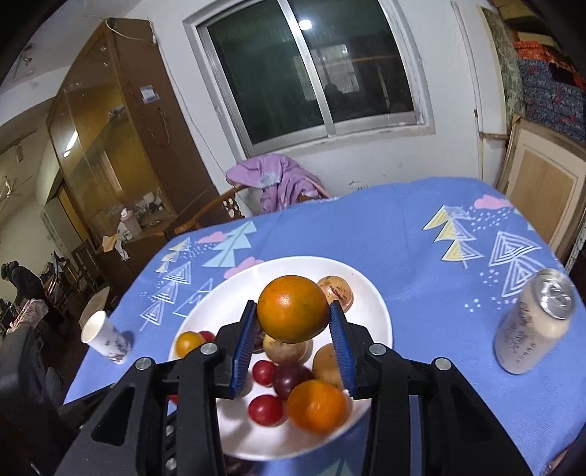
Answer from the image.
> Give your best guess for how wide the orange at 292,308 is. (Unit: cm) Tell me briefly.
The estimated width of the orange at 292,308 is 3.7 cm.
> What distance separates the orange at 292,308 from the camera in cm? Tell me briefly.
Relative to the camera, the orange at 292,308 sits at a depth of 10.3 cm.
